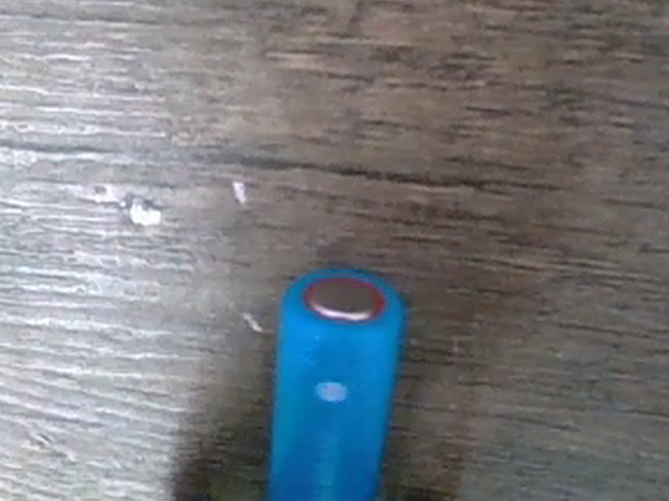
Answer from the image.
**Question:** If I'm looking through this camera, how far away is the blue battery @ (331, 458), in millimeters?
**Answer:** Depth: 82mm.

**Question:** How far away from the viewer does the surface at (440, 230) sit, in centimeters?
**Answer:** I'd say 7.8cm.

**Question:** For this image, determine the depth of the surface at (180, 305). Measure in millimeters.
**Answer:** 85mm from the camera.

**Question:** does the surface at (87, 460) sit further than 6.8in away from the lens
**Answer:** nope

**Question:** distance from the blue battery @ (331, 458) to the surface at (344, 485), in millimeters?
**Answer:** ~4mm

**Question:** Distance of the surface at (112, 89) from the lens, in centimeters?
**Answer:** 7.6cm.

